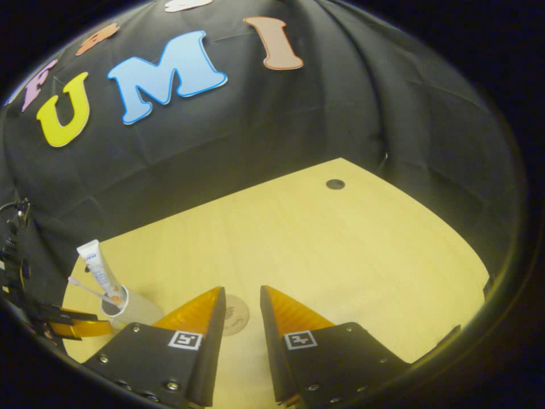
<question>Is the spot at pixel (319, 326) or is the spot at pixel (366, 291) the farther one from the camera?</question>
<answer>Of the spot at pixel (319, 326) and the spot at pixel (366, 291), the more remote from the camera is the spot at pixel (366, 291).</answer>
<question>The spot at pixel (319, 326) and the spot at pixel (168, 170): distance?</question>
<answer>A straight line from the spot at pixel (319, 326) to the spot at pixel (168, 170) would be 559 millimetres long.</answer>
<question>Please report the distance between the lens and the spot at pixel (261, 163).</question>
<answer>The spot at pixel (261, 163) is at a depth of 575 millimetres.</answer>
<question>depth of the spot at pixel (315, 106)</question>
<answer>The range from the camera to the spot at pixel (315, 106) is 522 millimetres.</answer>
